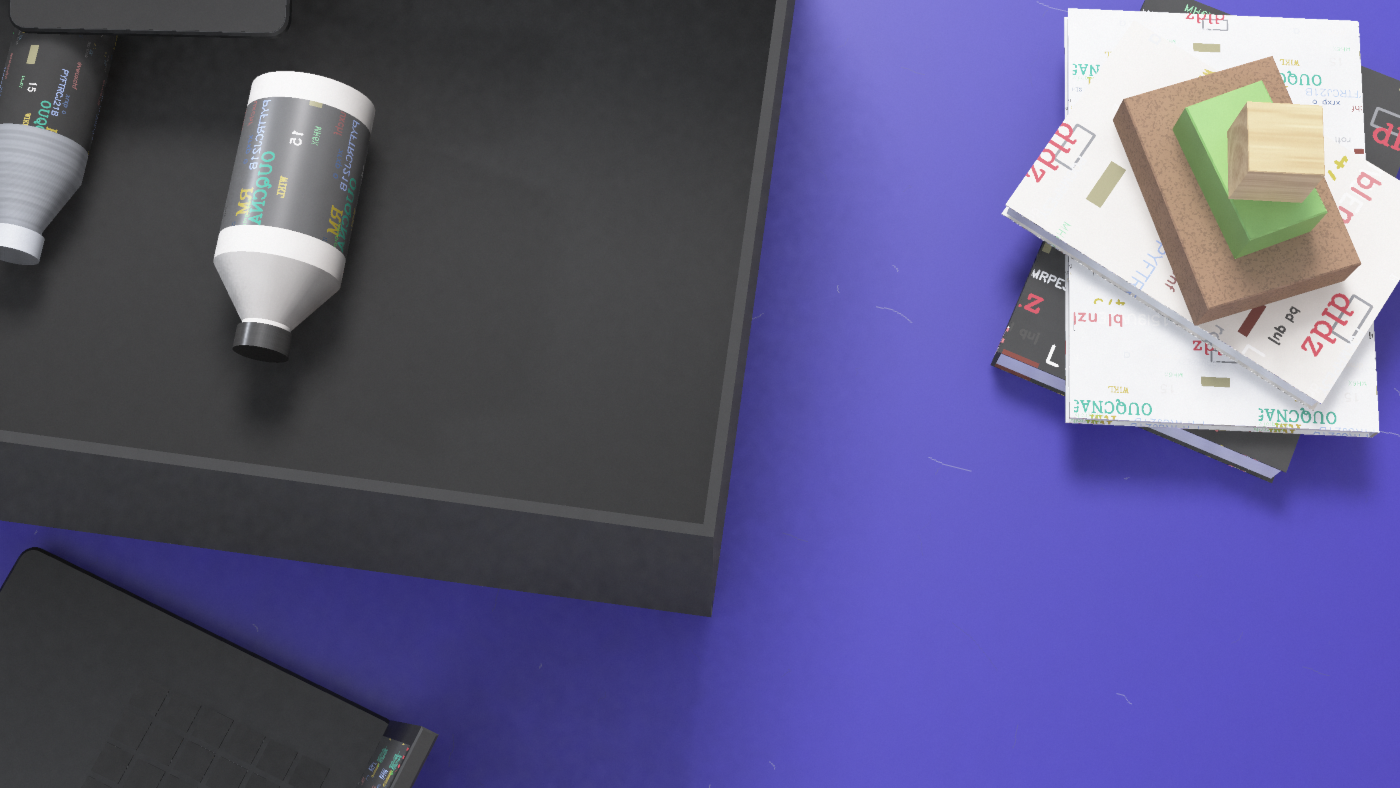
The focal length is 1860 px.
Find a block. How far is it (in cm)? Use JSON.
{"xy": [1275, 152], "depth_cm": 90.5}
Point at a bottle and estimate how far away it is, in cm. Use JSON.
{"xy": [291, 205], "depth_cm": 98.0}
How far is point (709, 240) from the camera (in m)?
1.046
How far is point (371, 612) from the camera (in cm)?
99.3
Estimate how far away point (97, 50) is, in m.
1.037
